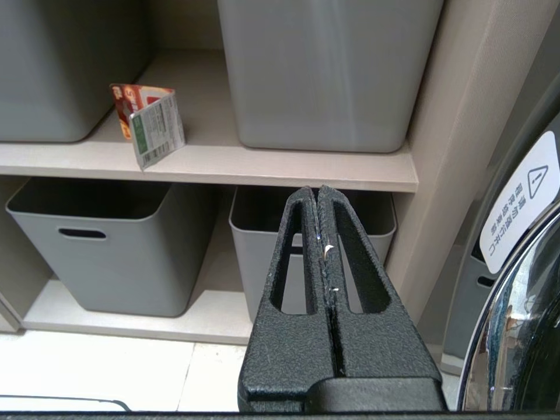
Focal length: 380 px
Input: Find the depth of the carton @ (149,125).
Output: Somewhere near 18.9 in.
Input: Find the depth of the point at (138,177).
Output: Somewhere near 20.1 in.
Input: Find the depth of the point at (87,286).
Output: Somewhere near 28.8 in.
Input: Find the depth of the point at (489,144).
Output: Somewhere near 14.5 in.
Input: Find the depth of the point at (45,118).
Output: Somewhere near 20.2 in.
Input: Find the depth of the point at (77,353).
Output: Somewhere near 30.6 in.
